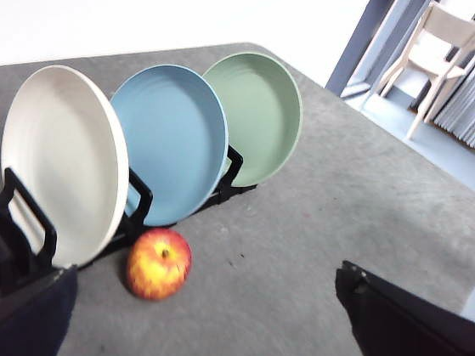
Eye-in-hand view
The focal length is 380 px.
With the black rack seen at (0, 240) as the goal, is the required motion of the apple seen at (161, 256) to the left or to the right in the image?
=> Left
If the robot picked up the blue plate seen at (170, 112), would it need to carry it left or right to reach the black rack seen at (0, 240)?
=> Left
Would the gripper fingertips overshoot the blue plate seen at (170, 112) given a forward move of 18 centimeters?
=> No
